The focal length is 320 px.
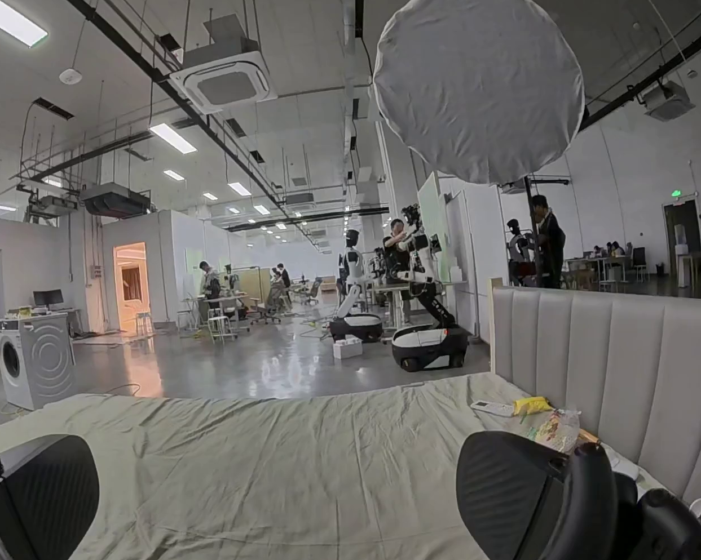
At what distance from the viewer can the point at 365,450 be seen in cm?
77.3

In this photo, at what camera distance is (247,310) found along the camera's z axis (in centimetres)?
682.7

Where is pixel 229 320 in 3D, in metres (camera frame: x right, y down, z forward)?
(-2.391, 0.813, 6.001)

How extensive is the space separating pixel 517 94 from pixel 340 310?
371.0 centimetres

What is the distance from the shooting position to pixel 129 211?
20.527 feet

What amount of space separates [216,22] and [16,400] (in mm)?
5821

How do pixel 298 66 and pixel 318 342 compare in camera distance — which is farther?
pixel 298 66

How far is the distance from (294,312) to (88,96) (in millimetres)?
6668

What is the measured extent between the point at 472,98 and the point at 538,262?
2.723ft

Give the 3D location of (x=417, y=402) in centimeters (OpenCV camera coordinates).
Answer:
(24.5, 42.0, 106.3)

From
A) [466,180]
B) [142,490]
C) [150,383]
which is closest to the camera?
[142,490]

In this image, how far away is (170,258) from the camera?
6569 mm

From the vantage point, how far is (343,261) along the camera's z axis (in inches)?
176.96

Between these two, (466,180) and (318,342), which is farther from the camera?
(318,342)

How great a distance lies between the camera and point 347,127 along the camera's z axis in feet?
23.315

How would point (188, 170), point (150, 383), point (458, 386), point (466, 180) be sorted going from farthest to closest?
point (188, 170) > point (150, 383) > point (466, 180) > point (458, 386)

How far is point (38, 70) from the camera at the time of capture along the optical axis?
2.865 metres

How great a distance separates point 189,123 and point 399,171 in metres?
4.030

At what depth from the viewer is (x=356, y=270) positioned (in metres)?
4.313

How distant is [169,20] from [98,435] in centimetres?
567.7

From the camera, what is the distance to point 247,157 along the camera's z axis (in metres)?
7.449

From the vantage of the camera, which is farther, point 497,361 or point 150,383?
point 150,383

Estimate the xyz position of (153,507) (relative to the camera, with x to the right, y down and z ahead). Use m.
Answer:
(-0.382, 0.488, 0.467)
